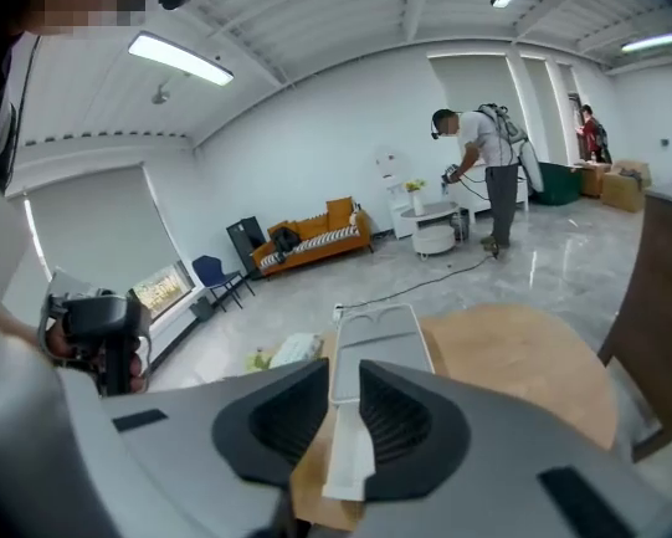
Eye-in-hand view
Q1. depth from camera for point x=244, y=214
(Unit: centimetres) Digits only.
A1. 315.3

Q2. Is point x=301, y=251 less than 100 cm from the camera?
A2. Nope.

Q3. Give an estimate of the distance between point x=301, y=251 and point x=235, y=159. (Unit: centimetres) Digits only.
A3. 204.6

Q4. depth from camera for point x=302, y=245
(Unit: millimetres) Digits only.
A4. 2647

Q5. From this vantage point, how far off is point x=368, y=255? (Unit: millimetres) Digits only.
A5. 2423

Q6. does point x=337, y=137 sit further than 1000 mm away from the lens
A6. Yep.

